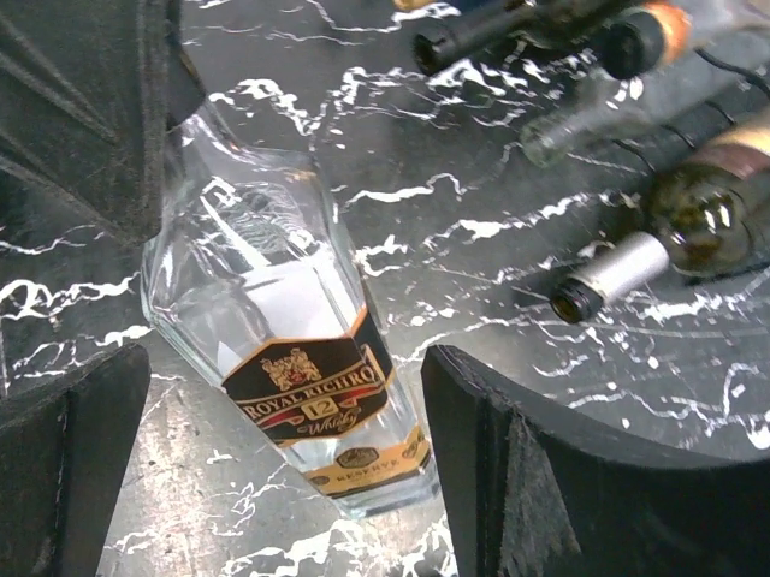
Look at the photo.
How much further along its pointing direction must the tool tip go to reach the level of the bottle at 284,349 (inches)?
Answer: 0.4 inches
